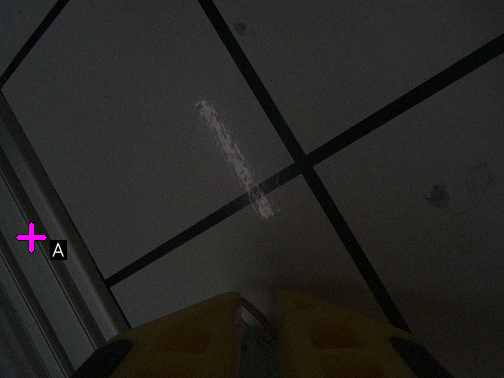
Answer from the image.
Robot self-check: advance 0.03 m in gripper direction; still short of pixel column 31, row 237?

yes

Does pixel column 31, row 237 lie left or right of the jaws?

left

